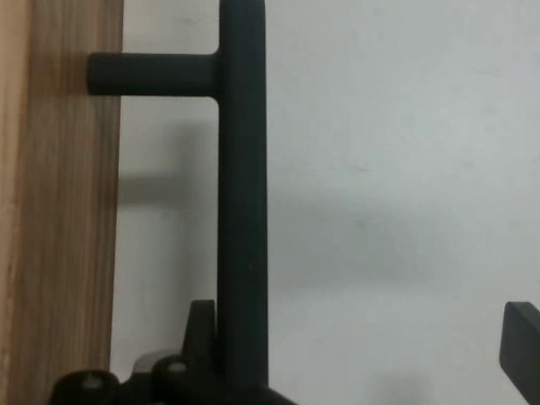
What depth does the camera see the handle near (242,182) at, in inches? 6.3
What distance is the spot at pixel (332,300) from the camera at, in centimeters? 25.8
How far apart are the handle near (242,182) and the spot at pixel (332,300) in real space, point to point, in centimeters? 11.2
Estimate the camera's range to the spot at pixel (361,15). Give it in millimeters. 284
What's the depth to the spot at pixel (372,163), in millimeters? 270
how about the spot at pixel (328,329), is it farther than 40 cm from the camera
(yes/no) No.
